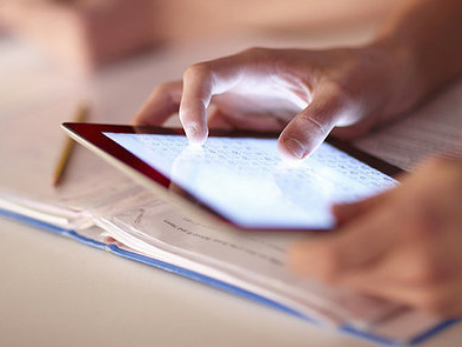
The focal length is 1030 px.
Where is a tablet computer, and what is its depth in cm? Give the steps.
Position in the image: (241, 173)
Endpoints: (62, 126), (394, 185)
Apparent size = √((394 - 62)² + (185 - 126)²) = 337 px
Actual size ≈ 21.5 cm
Distance from the camera = focal length × actual size / apparent size = 1030 × 21.5 / 337 = 65.7 cm
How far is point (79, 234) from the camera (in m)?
0.695
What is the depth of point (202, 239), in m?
0.657
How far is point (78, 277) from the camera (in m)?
0.664
